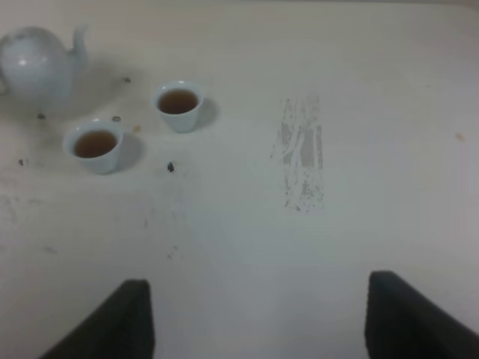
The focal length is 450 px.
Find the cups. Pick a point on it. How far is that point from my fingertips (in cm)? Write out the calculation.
Where the fingertips would meet: pixel (250, 293), depth ≈ 12.0 cm
Cups: pixel (93, 145), depth ≈ 47.3 cm
Forward = object depth - fingertip depth = 47.3 - 12.0 = 35.3 cm
Right of the fingertips ≈ -15.4 cm
Down from the fingertips ≈ -6.6 cm
Straight-line distance = √(forward² + right² + down²) = √(35.3² + (-15.4)² + (-6.6)²) = 39.1 cm
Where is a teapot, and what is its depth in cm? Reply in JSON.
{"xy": [37, 64], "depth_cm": 42.4}
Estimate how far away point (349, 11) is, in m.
0.675
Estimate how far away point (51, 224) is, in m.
0.443
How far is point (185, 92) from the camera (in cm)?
50.4
